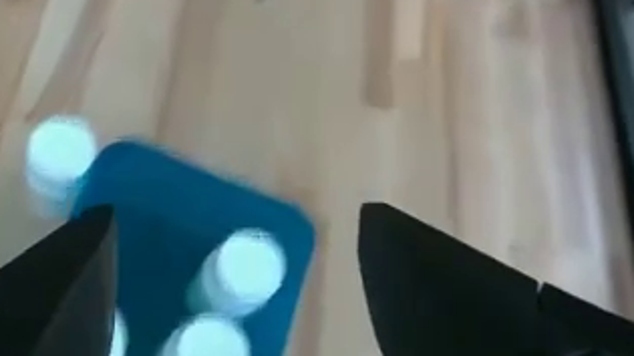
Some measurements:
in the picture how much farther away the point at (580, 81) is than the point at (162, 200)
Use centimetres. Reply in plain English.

It's 19.3 cm deeper.

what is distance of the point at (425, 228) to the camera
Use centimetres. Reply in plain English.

About 9.8 cm from the camera.

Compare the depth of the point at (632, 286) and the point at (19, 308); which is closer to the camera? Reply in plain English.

The point at (19, 308).

